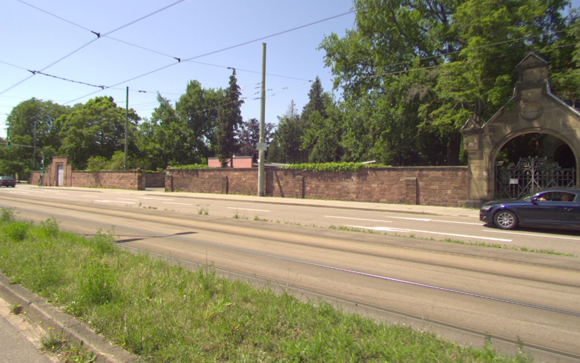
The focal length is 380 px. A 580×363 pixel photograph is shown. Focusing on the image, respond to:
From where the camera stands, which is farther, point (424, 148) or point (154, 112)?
point (154, 112)

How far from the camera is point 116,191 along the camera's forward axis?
35.7 m

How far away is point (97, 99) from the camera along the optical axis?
62086mm

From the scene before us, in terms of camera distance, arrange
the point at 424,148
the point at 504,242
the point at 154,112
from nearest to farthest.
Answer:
the point at 504,242 < the point at 424,148 < the point at 154,112

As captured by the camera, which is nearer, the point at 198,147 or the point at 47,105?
the point at 198,147

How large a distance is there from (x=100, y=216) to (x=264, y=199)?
10.8m

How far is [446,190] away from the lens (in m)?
19.1

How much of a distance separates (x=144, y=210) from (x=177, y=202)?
6.13 metres

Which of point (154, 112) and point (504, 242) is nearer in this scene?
point (504, 242)

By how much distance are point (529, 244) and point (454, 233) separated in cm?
233

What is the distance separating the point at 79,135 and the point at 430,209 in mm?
53152

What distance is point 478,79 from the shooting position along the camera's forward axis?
18.5 metres

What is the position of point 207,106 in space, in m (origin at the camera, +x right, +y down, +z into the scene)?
(-12.80, -11.16, 58.18)

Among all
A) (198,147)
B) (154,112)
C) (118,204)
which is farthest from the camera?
(154,112)

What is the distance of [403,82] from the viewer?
23.8 metres

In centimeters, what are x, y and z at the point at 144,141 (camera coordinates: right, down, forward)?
(-2357, -620, 6080)

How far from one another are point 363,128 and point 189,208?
1358 cm

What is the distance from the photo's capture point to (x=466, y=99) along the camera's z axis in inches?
804

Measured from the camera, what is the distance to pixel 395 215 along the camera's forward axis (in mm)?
15784

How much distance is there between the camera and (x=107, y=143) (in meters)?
56.7

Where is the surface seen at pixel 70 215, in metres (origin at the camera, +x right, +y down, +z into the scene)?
(-8.50, 1.29, 14.53)

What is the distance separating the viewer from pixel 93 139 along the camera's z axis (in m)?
57.6

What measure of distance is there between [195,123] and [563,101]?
1942 inches
